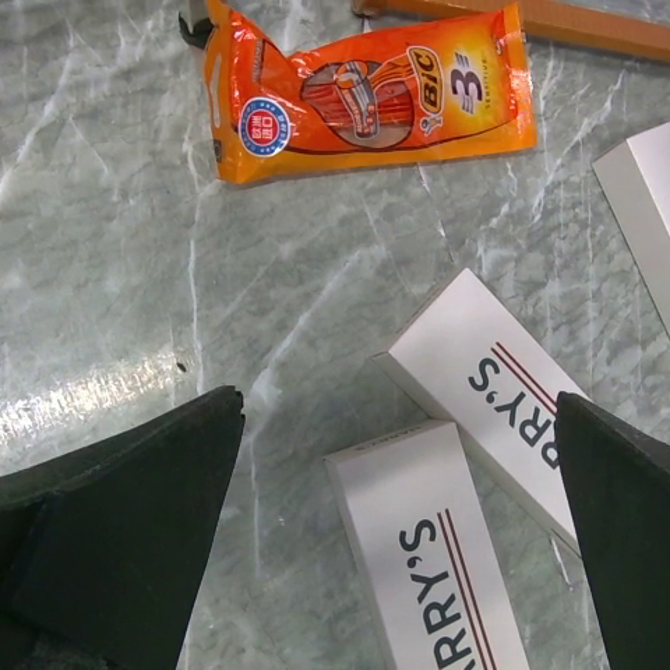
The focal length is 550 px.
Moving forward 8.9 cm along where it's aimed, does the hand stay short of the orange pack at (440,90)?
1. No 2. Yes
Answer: 2
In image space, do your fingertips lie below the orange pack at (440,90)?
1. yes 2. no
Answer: 1
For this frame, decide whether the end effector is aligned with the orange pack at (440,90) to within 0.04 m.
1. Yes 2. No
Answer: 1
